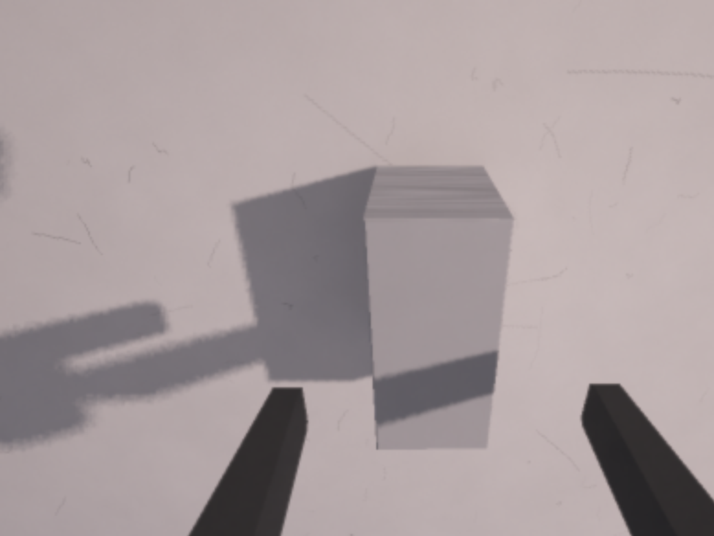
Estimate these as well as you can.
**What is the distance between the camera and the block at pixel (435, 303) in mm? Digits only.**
123

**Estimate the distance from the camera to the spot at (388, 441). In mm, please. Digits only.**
150

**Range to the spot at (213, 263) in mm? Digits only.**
192

